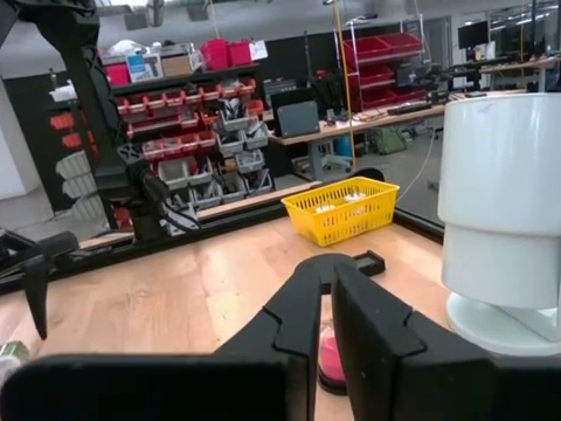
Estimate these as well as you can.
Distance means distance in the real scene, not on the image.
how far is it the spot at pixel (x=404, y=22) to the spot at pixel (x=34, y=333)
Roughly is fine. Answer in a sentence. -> The Euclidean distance from the spot at pixel (x=404, y=22) to the spot at pixel (x=34, y=333) measures 466 cm.
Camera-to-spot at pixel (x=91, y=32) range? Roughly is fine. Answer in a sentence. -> The camera is separated from the spot at pixel (x=91, y=32) by 55 cm.
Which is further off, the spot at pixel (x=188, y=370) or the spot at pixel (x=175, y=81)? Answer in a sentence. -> Between the spot at pixel (x=188, y=370) and the spot at pixel (x=175, y=81), the more distant from the lens is the spot at pixel (x=175, y=81).
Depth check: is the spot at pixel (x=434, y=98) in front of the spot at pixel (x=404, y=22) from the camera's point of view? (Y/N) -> Y
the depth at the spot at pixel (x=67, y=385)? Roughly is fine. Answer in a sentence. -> The camera depth at the spot at pixel (x=67, y=385) is 4 cm.
